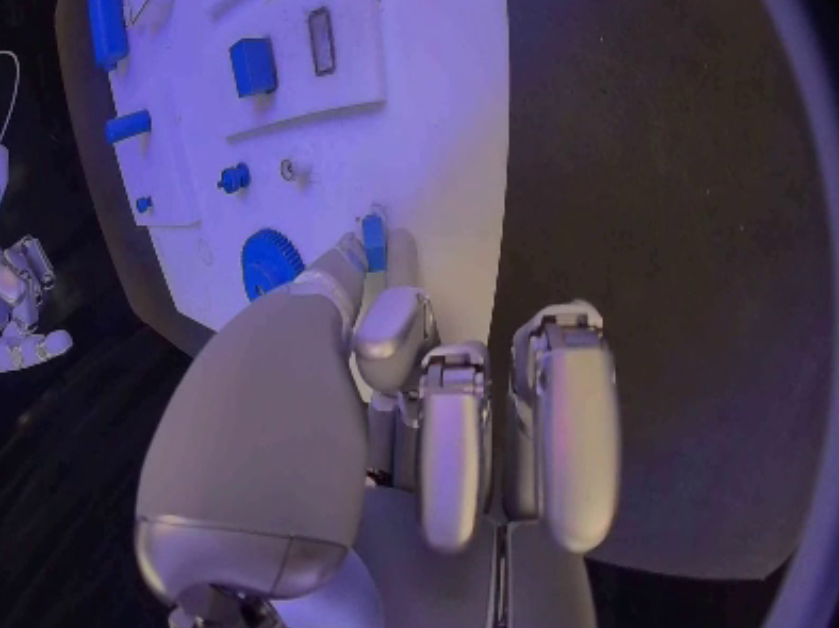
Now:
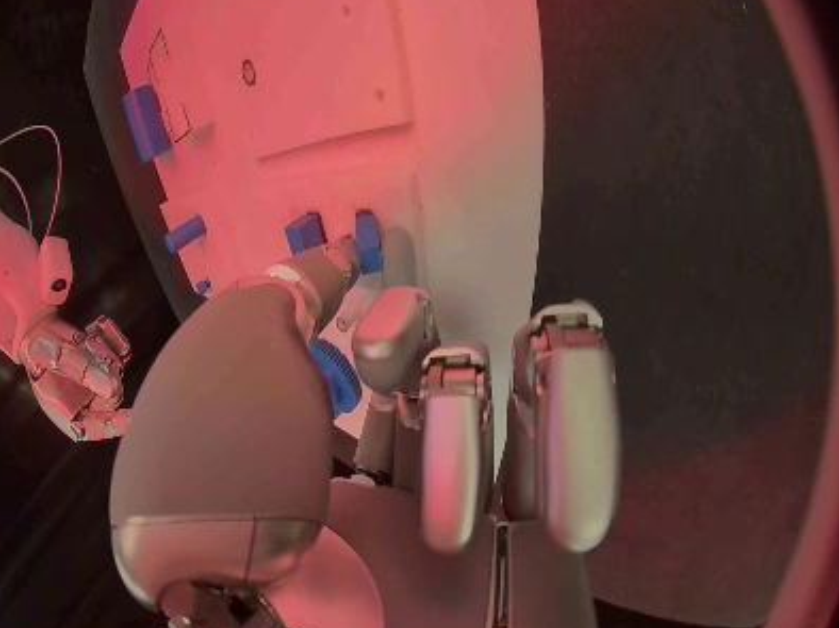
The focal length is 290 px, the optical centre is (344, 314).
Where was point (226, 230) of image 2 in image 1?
[172, 122]
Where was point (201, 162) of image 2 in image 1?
[155, 53]
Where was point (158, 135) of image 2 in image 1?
[116, 30]
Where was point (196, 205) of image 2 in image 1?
[144, 98]
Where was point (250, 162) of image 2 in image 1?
[204, 24]
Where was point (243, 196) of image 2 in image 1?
[193, 70]
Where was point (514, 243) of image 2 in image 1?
[487, 17]
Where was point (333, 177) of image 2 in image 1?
out of view
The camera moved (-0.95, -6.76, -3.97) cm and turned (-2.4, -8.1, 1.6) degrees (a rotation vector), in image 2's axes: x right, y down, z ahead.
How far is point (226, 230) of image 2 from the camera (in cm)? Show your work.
In image 1: (172, 122)
Lens distortion: too large to triangulate
Estimated depth ≈ 23.7 cm
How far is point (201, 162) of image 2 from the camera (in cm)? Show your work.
In image 1: (155, 53)
Lens distortion: too large to triangulate
Estimated depth ≈ 22.1 cm
